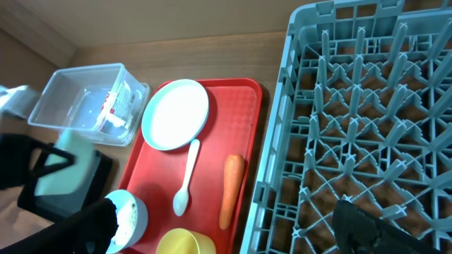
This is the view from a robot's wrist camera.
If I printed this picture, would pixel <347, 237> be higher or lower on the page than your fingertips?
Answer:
lower
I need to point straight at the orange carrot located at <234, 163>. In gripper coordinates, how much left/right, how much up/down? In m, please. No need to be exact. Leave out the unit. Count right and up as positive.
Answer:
0.02, -0.16
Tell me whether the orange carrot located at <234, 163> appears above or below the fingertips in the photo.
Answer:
above
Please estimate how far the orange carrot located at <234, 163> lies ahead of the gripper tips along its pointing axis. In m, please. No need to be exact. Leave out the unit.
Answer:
0.27
